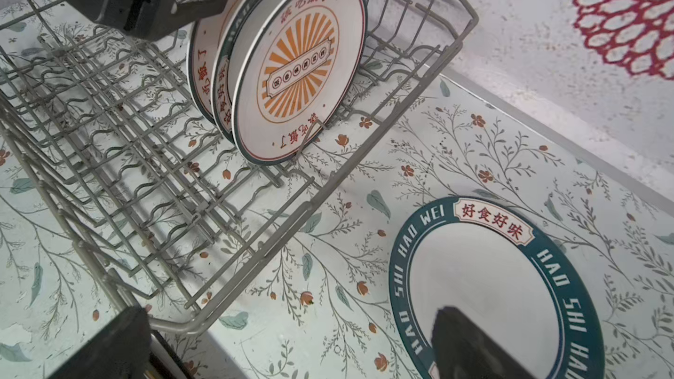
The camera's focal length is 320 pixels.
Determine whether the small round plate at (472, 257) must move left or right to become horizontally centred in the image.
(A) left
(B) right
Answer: A
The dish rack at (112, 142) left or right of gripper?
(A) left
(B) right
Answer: A
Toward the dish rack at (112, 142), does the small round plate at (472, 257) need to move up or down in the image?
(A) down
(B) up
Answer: B
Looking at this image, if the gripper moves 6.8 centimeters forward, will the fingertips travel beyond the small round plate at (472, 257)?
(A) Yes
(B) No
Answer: B
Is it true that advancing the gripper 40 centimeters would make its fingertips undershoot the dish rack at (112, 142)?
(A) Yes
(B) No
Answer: B
